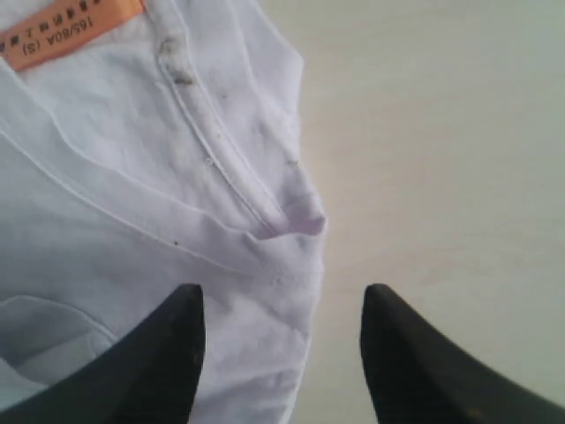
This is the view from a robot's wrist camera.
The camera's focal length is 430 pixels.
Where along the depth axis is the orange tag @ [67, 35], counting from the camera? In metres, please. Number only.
0.141
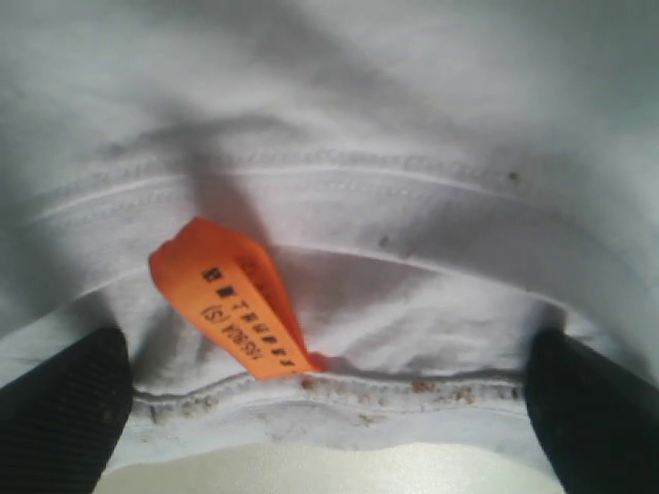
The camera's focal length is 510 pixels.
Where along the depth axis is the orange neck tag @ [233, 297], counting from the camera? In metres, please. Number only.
0.091
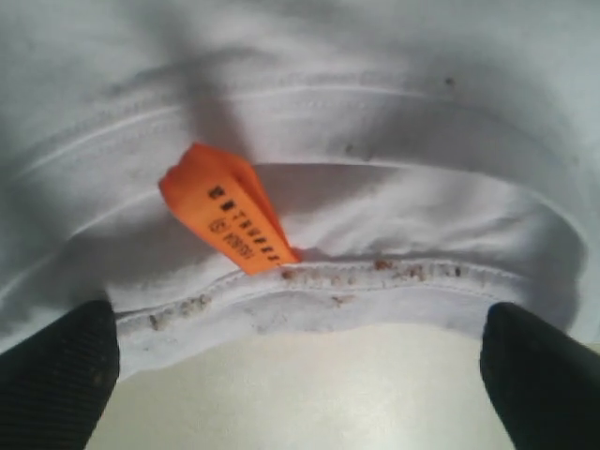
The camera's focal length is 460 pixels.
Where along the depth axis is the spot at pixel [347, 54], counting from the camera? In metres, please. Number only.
0.099
